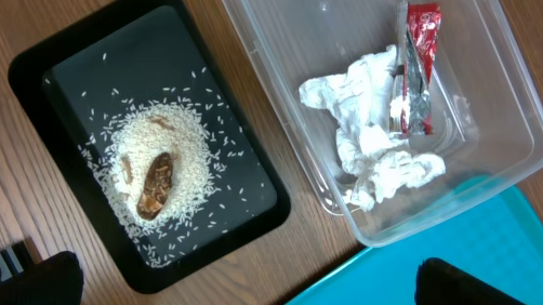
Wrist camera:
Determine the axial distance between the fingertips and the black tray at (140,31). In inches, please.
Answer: 12.3in
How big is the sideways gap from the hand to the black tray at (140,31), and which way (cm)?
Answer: left by 11.7cm
